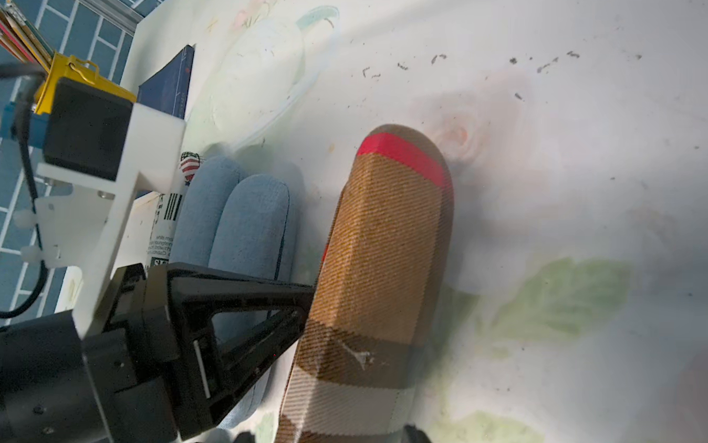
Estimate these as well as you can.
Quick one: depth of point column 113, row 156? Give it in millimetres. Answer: 134
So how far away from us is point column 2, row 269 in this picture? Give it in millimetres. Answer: 561
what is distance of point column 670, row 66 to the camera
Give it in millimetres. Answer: 157
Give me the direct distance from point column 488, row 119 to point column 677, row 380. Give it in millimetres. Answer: 128
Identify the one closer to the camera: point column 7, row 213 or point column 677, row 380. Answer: point column 677, row 380
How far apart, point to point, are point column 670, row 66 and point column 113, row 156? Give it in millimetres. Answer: 226
